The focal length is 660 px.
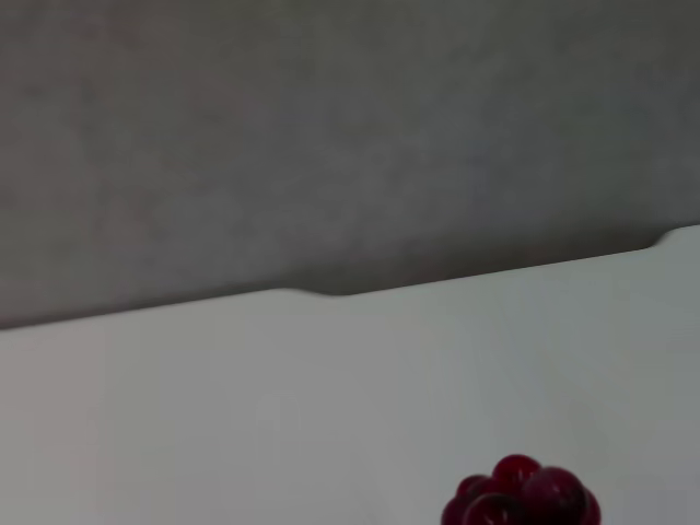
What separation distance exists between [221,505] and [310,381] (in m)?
0.12

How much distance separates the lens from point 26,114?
434 mm

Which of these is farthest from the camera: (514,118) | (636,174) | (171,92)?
(636,174)

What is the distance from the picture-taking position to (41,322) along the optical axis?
0.55 m

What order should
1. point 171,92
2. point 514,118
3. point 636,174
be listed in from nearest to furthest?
point 171,92, point 514,118, point 636,174

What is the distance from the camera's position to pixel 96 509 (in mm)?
410

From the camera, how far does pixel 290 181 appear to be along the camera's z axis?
0.51m

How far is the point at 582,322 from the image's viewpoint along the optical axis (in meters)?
0.58

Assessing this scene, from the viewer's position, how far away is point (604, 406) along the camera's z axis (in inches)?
19.59

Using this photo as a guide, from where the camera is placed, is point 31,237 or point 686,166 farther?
point 686,166

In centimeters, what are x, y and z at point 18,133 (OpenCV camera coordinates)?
(-21.3, -8.6, 44.1)

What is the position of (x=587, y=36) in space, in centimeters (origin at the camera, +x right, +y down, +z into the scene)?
(17.9, -16.8, 49.2)

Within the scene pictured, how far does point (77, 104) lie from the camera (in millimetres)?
437

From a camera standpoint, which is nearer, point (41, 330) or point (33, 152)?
point (33, 152)

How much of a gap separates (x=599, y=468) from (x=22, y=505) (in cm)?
37.0

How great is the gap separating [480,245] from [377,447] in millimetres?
232

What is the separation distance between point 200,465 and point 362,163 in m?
0.25

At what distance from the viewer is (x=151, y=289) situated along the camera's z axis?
0.55 m

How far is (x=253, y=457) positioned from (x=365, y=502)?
0.264 feet

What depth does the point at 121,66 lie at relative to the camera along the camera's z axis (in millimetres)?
428

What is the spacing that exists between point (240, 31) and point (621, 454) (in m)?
0.38

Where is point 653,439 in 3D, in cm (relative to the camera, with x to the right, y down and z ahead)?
(22.0, 12.3, 47.6)
